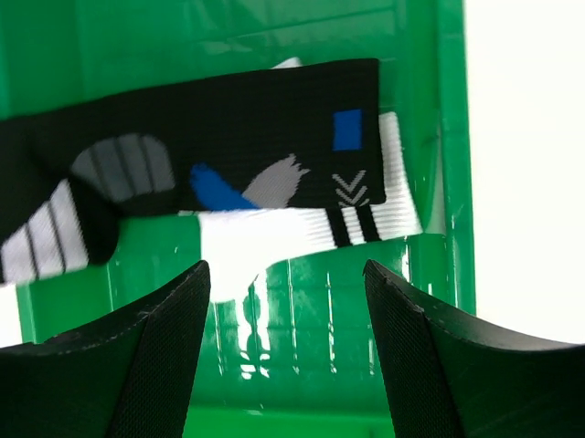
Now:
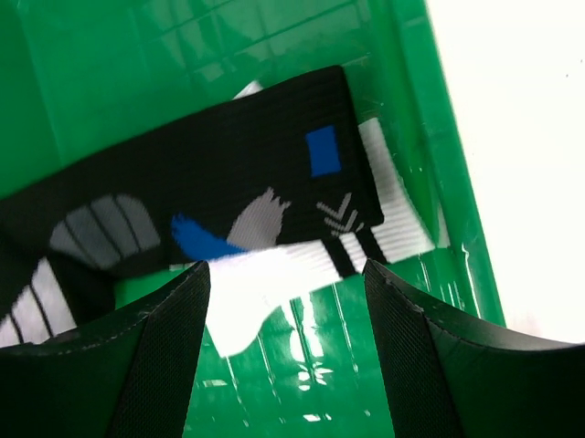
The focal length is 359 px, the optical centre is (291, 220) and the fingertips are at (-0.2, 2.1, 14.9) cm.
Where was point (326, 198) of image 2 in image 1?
[342, 171]
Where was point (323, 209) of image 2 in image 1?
[337, 180]
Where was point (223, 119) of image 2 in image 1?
[260, 84]
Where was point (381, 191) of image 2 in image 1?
[387, 176]
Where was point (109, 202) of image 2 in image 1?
[134, 140]
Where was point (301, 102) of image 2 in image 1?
[337, 84]
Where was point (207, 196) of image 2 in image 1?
[233, 151]
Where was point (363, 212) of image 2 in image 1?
[371, 189]
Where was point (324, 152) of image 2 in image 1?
[348, 131]
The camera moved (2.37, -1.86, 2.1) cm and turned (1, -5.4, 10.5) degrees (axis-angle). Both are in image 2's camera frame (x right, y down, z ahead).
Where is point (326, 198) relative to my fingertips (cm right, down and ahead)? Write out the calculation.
Match in image 1: (342, 171)
Lens distortion: small
Without the rotation = (342, 171) rotated by (-1, 5.4, -10.5) degrees = (367, 165)
Shift in x = 367 - 326 = 41 px
Pixels from centre = 367 - 291 = 76 px
Depth = (focal length * move right - pixels from centre * move ahead) / shift = (359 * 2.37 - 76 * 2.1) / 41 = (850.83 - 159.6) / 41 = 691.23 / 41 = 16.9 cm
Right of the camera = (x - centre x) * depth / focal length = (326 - 291) * 16.9 / 359 = 1.6 cm
Down from the camera = (y - centre y) * depth / focal length = (198 - 220) * 16.9 / 359 = -1.0 cm
Offset = (right, down, depth) - fingertips = (1.6, -1.0, 16.9) - (-0.2, 2.1, 14.9) = (1.8, -3.1, 2.0) cm
Would closing now pinch that exact spot? no
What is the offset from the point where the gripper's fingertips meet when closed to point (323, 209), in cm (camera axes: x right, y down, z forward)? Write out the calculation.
Match in image 1: (337, 180)
Lens distortion: small
Without the rotation = (337, 180) rotated by (-1, 5.4, -10.5) degrees = (364, 175)
Shift in x = 364 - 323 = 41 px
Pixels from centre = 364 - 291 = 73 px
Depth = (focal length * move right - pixels from centre * move ahead) / shift = (359 * 2.37 - 73 * 2.1) / 41 = (850.83 - 153.3) / 41 = 697.53 / 41 = 17.0 cm
Right of the camera = (x - centre x) * depth / focal length = (323 - 291) * 17.0 / 359 = 1.5 cm
Down from the camera = (y - centre y) * depth / focal length = (209 - 220) * 17.0 / 359 = -0.5 cm
Offset = (right, down, depth) - fingertips = (1.5, -0.5, 17.0) - (-0.2, 2.1, 14.9) = (1.7, -2.6, 2.1) cm
Would closing now pinch that exact spot? no
